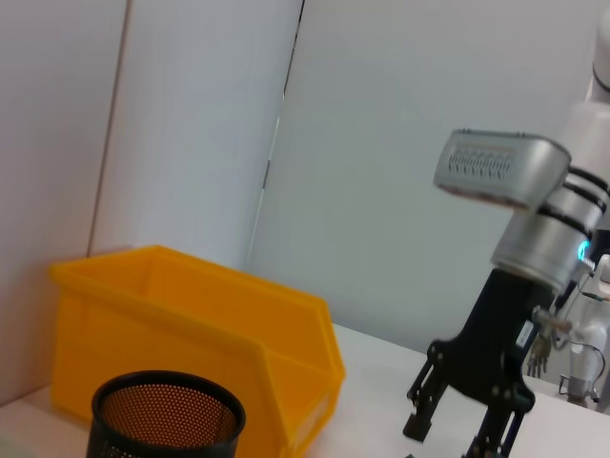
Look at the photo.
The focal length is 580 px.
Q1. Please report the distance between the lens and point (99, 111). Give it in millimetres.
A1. 475 mm

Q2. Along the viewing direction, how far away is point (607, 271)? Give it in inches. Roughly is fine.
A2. 67 in

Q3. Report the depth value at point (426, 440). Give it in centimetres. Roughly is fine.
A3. 56 cm

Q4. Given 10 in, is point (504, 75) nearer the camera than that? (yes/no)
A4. No

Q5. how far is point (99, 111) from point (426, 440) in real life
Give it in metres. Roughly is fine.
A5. 0.42 m

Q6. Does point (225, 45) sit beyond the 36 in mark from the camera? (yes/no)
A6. No

